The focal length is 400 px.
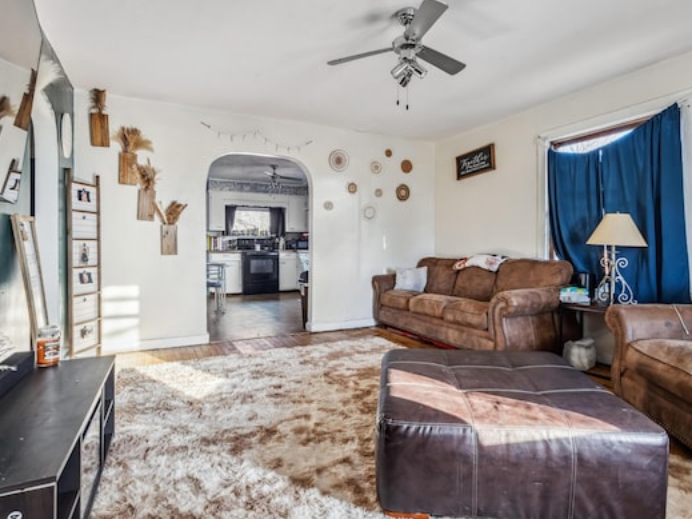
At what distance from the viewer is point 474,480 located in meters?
1.38

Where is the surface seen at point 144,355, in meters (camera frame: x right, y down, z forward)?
(-1.88, 0.90, 3.81)

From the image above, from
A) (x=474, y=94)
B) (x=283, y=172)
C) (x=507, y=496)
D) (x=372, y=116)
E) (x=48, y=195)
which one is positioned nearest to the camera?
(x=507, y=496)

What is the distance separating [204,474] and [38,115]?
93.8 inches

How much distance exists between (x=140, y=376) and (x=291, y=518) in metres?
2.16

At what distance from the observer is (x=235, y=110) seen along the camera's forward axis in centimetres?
423

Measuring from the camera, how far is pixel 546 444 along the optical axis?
133 centimetres

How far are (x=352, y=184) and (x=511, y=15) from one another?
282 cm

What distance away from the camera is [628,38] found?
2.59 m

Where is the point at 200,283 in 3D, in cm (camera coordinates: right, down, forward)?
(-153, 25, 427)

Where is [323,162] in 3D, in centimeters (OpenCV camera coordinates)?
(-26, -117, 480)

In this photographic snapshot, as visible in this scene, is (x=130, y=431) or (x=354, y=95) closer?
(x=130, y=431)

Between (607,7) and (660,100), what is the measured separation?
46.4 inches

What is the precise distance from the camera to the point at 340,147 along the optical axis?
16.1 feet

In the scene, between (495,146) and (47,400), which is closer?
(47,400)

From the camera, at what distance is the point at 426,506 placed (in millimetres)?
1419

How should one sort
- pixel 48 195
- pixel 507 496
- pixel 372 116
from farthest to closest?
pixel 372 116 → pixel 48 195 → pixel 507 496

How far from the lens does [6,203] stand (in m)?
2.07

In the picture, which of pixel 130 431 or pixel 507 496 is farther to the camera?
pixel 130 431

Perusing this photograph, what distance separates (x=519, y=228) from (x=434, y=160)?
1.78 meters

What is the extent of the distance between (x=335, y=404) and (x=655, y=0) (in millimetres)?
3004

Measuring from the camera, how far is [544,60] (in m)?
2.95

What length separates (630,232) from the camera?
9.31ft
